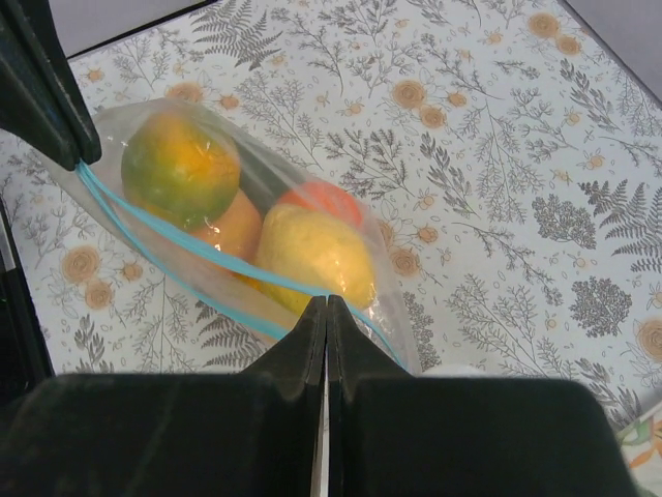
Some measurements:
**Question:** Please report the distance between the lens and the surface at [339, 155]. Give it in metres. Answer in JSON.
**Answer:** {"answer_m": 0.449}

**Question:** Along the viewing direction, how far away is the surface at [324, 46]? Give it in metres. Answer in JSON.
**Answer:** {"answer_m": 0.497}

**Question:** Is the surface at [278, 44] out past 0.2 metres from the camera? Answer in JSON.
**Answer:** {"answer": true}

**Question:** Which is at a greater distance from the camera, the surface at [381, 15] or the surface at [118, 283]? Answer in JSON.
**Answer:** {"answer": "surface at [381, 15]"}

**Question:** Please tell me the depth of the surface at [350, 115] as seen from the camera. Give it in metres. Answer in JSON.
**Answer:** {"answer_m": 0.466}

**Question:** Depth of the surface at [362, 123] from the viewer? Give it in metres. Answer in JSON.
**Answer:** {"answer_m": 0.462}

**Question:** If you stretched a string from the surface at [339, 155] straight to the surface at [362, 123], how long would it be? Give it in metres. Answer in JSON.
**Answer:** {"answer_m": 0.049}

